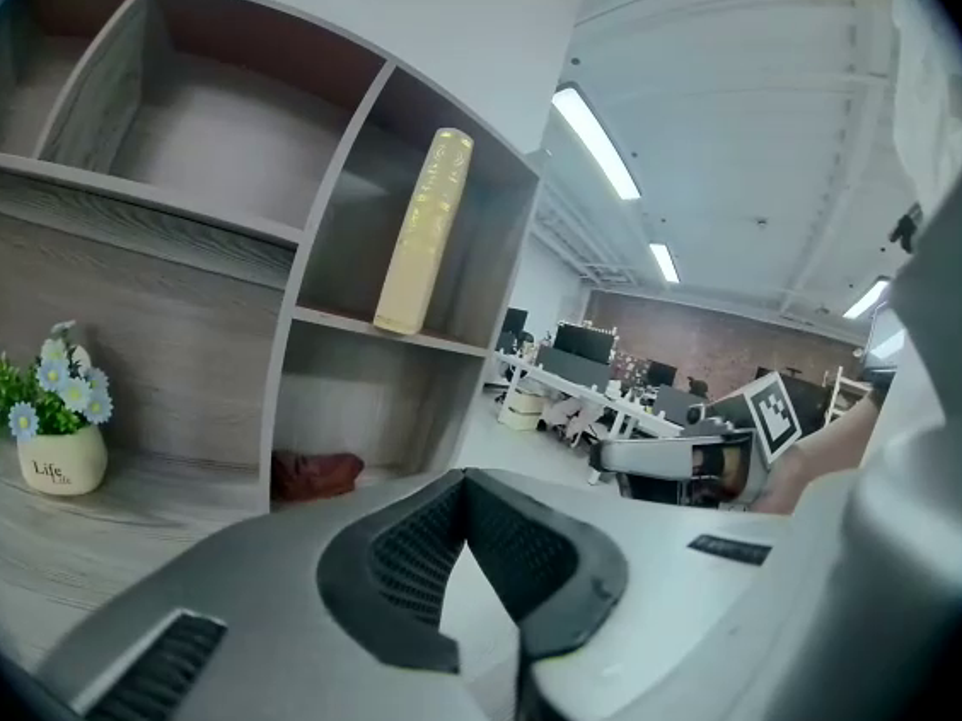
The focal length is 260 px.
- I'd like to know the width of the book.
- approx. 4.8 cm
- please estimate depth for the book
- approx. 24.1 cm
